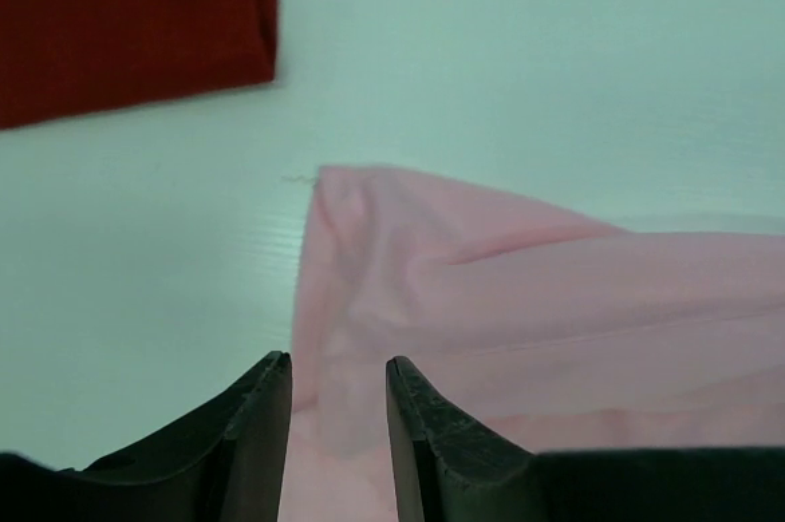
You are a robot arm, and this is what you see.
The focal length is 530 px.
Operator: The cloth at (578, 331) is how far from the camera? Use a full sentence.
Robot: Relative to the camera, the cloth at (578, 331) sits at a depth of 0.267 m.
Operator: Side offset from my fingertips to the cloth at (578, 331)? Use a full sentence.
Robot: For the fingers to line up with the cloth at (578, 331), the hand should shift 0.118 m to the right.
